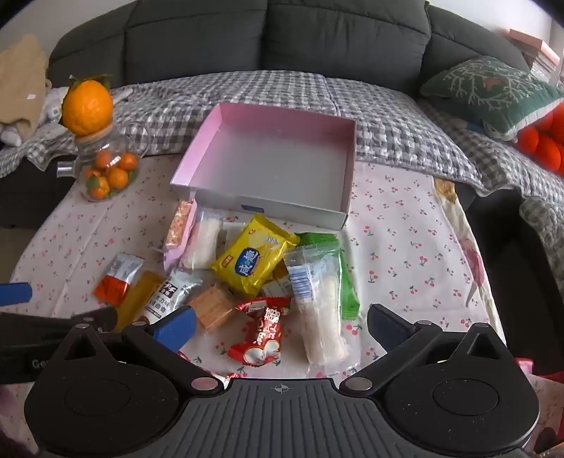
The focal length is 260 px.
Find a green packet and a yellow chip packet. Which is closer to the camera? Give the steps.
Green packet: pixel (349, 301), depth ≈ 25.2 cm
Yellow chip packet: pixel (247, 263), depth ≈ 27.9 cm
Comparison: 25.2 < 27.9
Closer: green packet
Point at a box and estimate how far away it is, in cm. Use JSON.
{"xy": [279, 162], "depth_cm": 41.6}
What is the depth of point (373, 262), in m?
0.325
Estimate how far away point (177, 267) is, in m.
0.292
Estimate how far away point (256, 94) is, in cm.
54.8
